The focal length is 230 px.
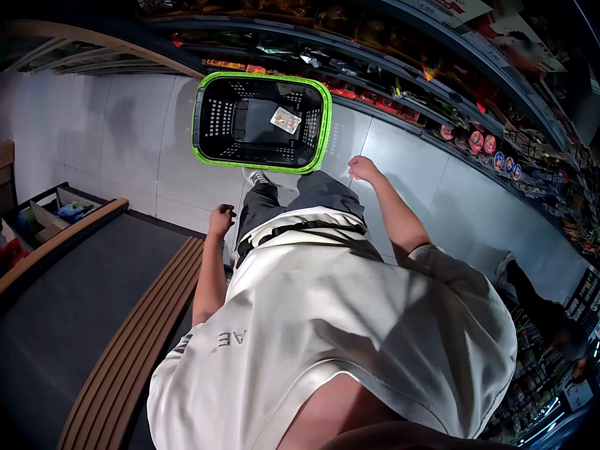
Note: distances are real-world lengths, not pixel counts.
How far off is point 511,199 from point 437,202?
871 millimetres

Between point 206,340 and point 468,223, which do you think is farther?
point 468,223

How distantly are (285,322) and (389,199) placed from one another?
376mm

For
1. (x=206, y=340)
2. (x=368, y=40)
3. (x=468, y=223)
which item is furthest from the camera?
(x=468, y=223)

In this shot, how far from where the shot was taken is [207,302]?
1.262ft

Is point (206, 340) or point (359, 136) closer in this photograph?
point (206, 340)

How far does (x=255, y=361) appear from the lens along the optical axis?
0.177 m

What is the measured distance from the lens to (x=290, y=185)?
1289mm

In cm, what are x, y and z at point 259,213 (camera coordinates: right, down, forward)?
(-11.2, -3.1, 62.8)

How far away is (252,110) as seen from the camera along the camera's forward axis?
108.3 centimetres

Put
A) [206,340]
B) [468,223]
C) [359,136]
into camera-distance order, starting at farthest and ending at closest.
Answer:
1. [468,223]
2. [359,136]
3. [206,340]

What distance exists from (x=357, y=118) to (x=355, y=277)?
1.127m

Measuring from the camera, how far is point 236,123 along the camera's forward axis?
43.30 inches

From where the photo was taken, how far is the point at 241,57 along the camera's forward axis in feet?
2.800

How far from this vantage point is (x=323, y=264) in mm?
292

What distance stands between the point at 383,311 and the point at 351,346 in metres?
0.050

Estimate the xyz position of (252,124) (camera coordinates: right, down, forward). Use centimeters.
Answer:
(-25.2, -52.8, 111.9)

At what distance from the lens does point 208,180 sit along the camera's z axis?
1286mm

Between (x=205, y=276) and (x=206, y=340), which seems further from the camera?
(x=205, y=276)

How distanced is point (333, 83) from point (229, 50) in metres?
0.503

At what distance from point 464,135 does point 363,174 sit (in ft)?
2.441

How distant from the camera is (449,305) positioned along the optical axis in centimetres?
18.3

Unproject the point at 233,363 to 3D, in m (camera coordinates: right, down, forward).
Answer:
(-0.061, 0.131, 0.182)
